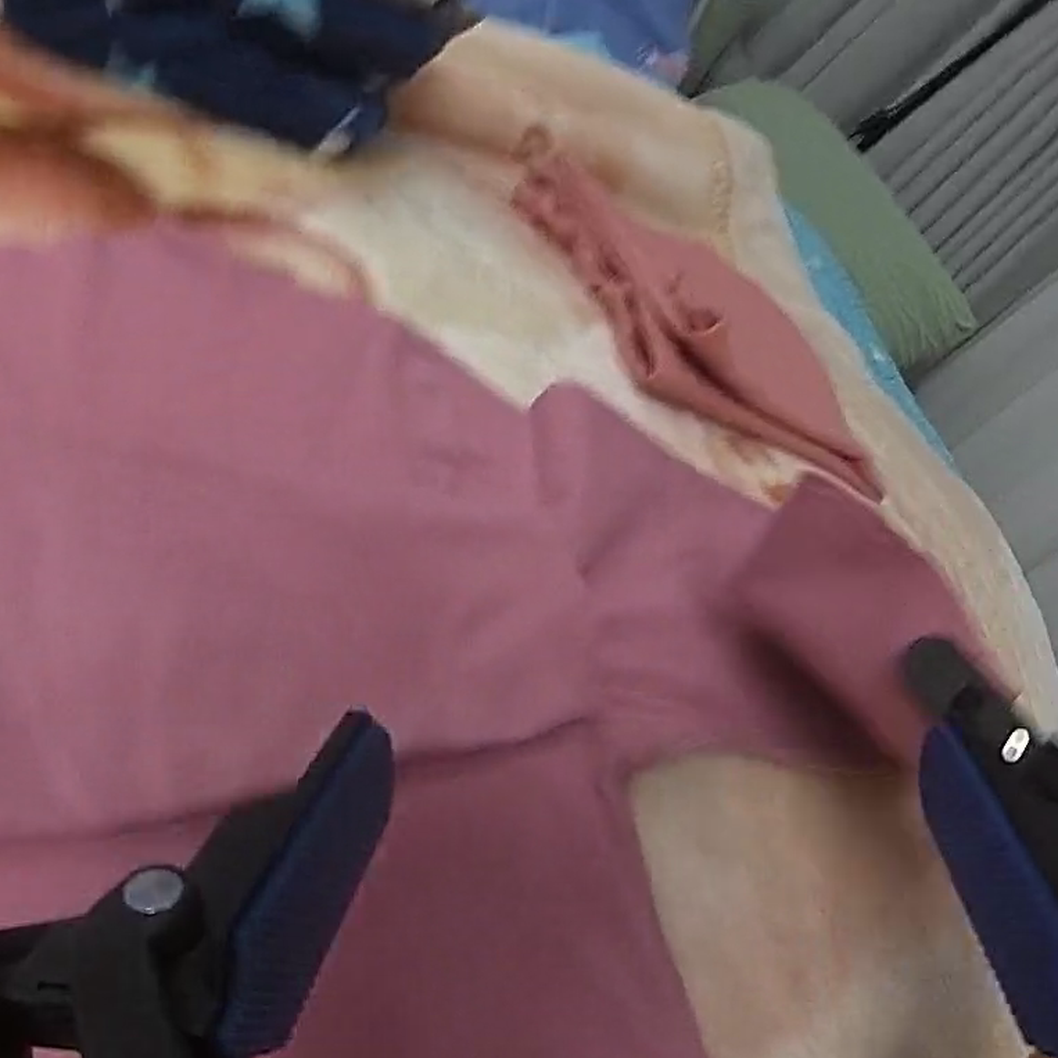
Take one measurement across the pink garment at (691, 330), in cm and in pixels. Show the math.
Physical span ≈ 28.8 cm
Endpoints: (516, 190), (880, 481)
Apparent span = √((880 − 516)² + (481 − 190)²) = 466 px
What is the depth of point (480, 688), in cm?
23.4
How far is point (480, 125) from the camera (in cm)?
56.6
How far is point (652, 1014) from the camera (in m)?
0.202
